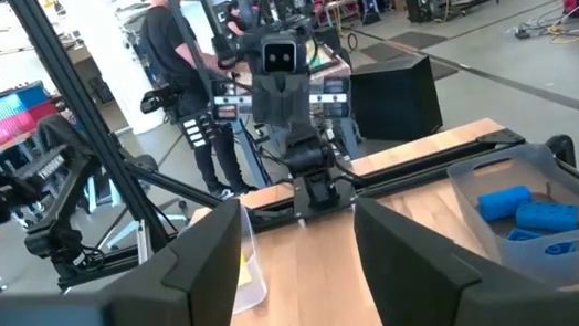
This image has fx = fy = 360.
Tell me the distance from the viewpoint to the spot at pixel (547, 248).
1: 0.1 m
2: 0.4 m
3: 0.2 m
4: 0.3 m
2
Is the spot at pixel (385, 2) set back farther from the camera than the spot at pixel (522, 9)?
1: No
2: Yes
2
Which of these two is further from the camera: the spot at pixel (466, 88), the spot at pixel (536, 37)?
1: the spot at pixel (466, 88)
2: the spot at pixel (536, 37)
2
Depth reading at the spot at pixel (185, 115)?
1: 2.0 m
2: 3.0 m
3: 1.4 m
1
What's the distance to the spot at pixel (482, 69) from the camera position?
1: 1.7 m
2: 3.6 m
3: 0.8 m
2
